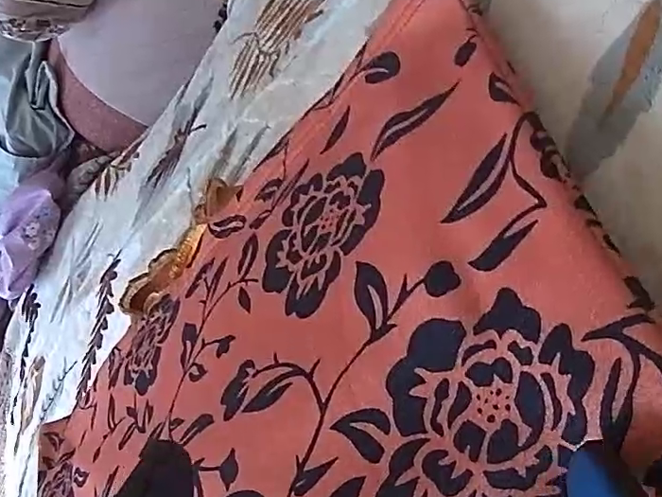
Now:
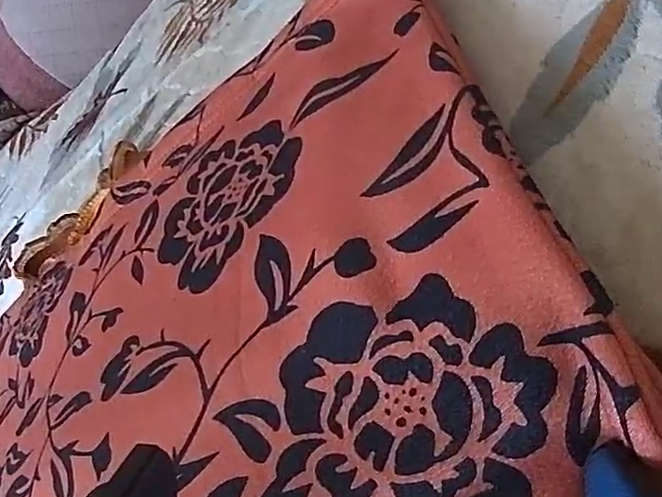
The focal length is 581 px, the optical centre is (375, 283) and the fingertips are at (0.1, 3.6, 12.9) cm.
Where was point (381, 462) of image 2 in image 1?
[476, 454]
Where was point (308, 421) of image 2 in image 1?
[414, 424]
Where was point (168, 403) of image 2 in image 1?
[288, 418]
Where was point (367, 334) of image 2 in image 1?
[458, 345]
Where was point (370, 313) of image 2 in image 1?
[459, 326]
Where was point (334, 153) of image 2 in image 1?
[414, 184]
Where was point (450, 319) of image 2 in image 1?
[521, 325]
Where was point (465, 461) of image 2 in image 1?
[543, 449]
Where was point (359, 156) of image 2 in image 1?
[436, 186]
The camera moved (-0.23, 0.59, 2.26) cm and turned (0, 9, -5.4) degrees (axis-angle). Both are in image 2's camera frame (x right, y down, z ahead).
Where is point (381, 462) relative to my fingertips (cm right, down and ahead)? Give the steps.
Match in image 1: (476, 454)
Lens distortion: too large to triangulate
Estimated depth ~ 12.6 cm
Right of the camera = (x - centre x) * depth / focal length = (381 - 375) * 12.6 / 581 = 0.1 cm
Down from the camera = (y - centre y) * depth / focal length = (462 - 283) * 12.6 / 581 = 3.9 cm
Offset = (right, down, depth) - fingertips = (0.1, 3.9, 12.6) - (0.1, 3.6, 12.9) = (0.0, 0.3, -0.3) cm
Is that point where the fingertips would close? yes
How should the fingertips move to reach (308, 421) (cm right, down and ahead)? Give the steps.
Match in image 1: (414, 424)
Lens distortion: small
With the camera's turn undone = (414, 424) rotated by (0, -9, 5.4) degrees = (309, 423)
Disparity in y = 423 - 421 = 2 px, too small to triangulate
Estimated depth ~ 14.1 cm
Right of the camera = (x - centre x) * depth / focal length = (308 - 375) * 14.1 / 581 = -1.6 cm
Down from the camera = (y - centre y) * depth / focal length = (421 - 283) * 14.1 / 581 = 3.3 cm
Offset = (right, down, depth) - fingertips = (-1.6, 3.3, 14.1) - (0.1, 3.6, 12.9) = (-1.7, -0.3, 1.2) cm
Is that point where the fingertips would close? maybe
